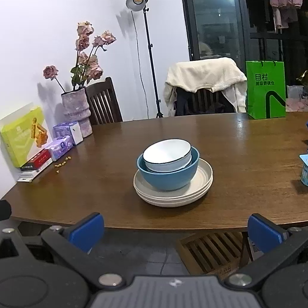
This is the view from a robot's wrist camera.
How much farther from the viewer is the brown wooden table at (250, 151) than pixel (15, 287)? 64.1 cm
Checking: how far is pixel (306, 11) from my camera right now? 270.9 cm
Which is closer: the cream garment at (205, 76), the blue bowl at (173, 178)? the blue bowl
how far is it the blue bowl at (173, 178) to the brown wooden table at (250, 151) 35.4 cm
